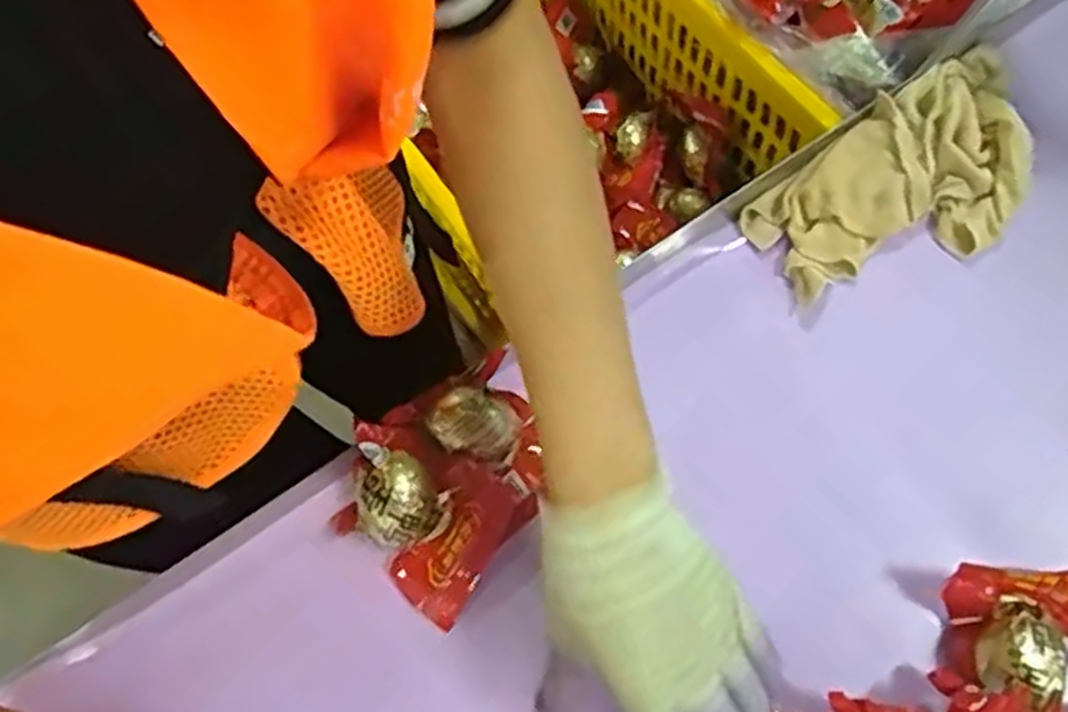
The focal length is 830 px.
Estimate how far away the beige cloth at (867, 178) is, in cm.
58.6
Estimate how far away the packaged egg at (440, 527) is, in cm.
50.2
